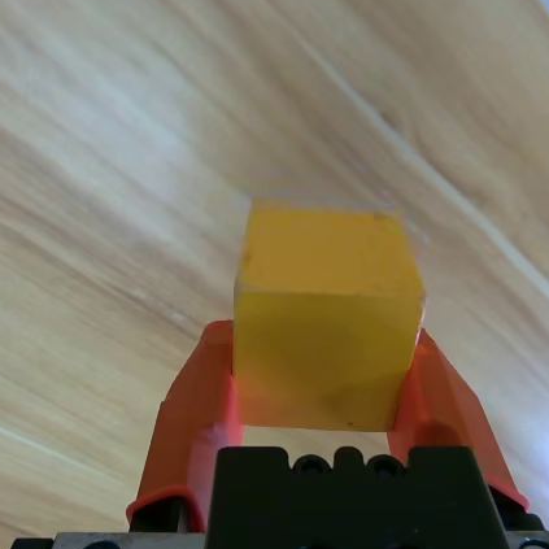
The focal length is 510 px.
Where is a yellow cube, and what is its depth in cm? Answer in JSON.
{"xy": [327, 310], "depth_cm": 11.2}
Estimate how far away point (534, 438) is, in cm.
28.9
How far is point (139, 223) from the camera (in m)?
0.201
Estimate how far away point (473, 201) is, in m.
0.213
